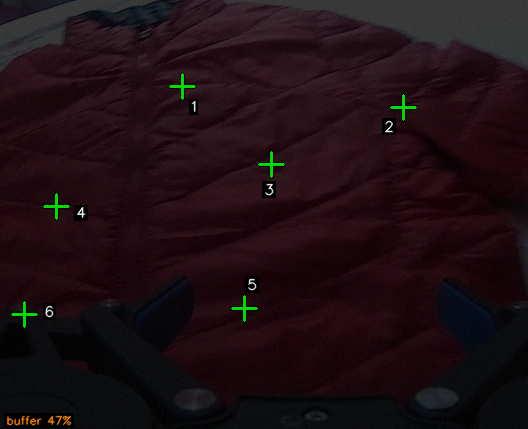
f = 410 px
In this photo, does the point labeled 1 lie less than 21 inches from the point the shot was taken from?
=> yes
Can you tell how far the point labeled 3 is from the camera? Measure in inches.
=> 10
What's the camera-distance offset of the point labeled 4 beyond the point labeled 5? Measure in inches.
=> 2
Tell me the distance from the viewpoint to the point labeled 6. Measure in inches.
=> 4
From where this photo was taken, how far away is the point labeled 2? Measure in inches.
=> 11
